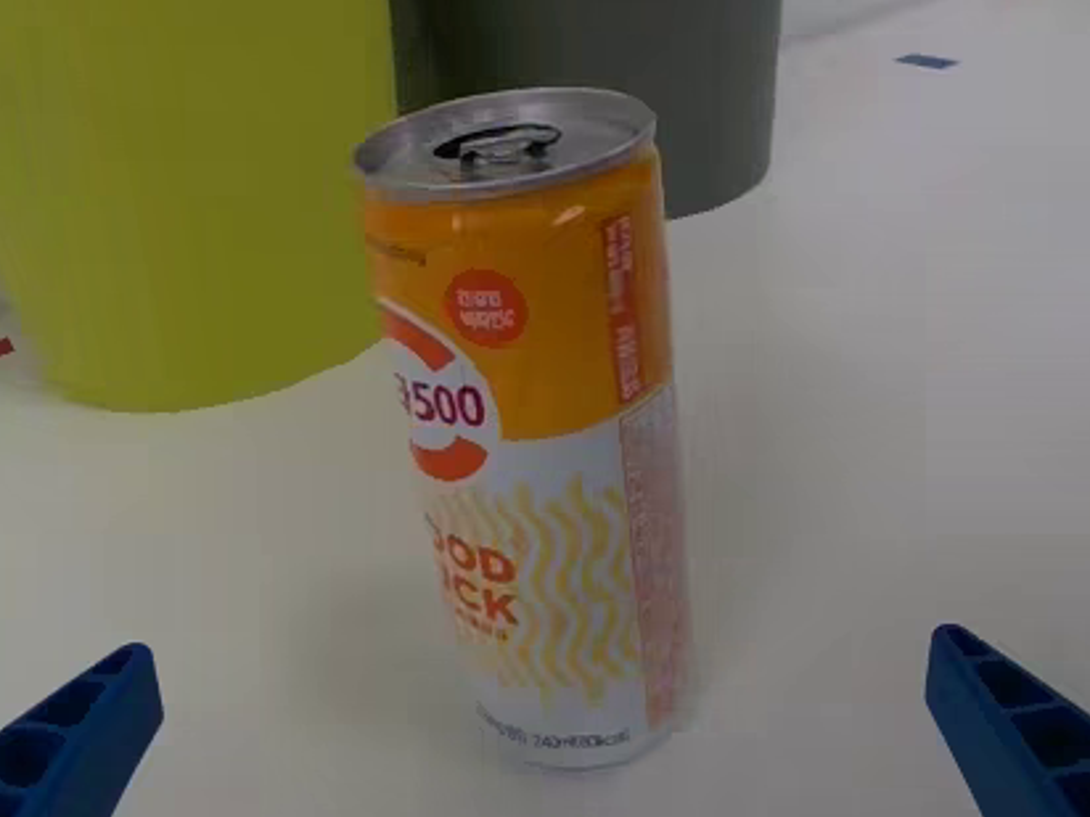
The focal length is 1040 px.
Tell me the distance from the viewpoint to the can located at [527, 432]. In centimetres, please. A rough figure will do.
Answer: 17 cm
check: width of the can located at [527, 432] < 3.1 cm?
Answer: no
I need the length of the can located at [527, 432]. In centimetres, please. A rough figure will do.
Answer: 13 cm
